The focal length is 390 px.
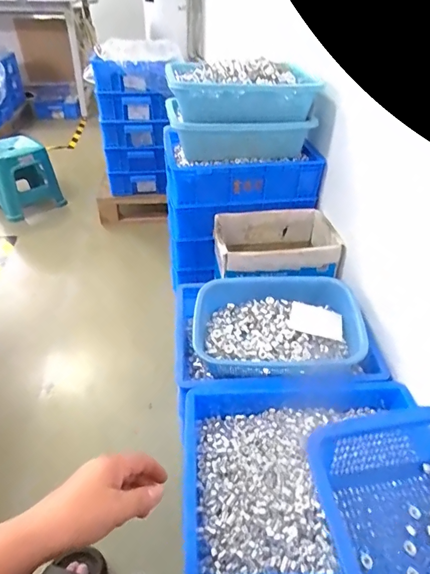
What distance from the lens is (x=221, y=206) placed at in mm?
1079

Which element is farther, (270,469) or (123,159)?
(123,159)

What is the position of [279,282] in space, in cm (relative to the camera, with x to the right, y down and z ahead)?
(15.2, -1.1, 92.8)

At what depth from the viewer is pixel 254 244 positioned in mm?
1133

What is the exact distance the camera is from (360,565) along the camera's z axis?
45.2 cm

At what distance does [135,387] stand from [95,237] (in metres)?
0.651

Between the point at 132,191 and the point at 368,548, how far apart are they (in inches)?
60.47

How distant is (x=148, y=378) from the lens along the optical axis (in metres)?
1.465

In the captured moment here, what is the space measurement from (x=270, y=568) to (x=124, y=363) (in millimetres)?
1010

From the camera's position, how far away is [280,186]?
1071 mm

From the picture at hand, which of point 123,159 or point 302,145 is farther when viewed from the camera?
point 123,159

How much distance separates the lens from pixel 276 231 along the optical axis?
1122 mm

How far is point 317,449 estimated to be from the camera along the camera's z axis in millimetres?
457

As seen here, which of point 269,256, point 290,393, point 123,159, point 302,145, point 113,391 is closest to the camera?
point 290,393

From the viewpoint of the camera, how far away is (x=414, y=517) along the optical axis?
49.0cm

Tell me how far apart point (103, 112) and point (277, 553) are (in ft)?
4.956

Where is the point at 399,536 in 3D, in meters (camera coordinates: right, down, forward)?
(0.222, 0.301, 0.476)

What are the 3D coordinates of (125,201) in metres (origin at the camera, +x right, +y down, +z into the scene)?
(-0.396, -0.380, 1.756)

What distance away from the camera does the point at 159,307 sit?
1.494m

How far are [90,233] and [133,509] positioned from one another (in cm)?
146.3

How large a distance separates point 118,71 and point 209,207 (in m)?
0.726

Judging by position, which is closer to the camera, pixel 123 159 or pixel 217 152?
pixel 217 152

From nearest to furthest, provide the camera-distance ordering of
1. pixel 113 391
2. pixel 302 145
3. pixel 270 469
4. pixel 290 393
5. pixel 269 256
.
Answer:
pixel 270 469 < pixel 290 393 < pixel 269 256 < pixel 302 145 < pixel 113 391
